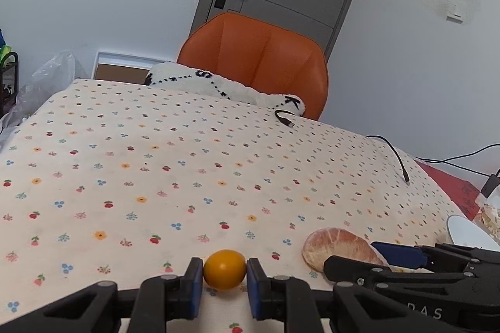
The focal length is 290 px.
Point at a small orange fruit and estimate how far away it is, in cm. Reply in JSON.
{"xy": [226, 265], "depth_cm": 14.6}
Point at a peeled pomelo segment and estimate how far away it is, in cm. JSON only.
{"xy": [325, 242], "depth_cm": 21.2}
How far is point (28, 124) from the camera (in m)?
0.244
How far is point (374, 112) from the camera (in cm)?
126.0
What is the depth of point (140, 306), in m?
0.080
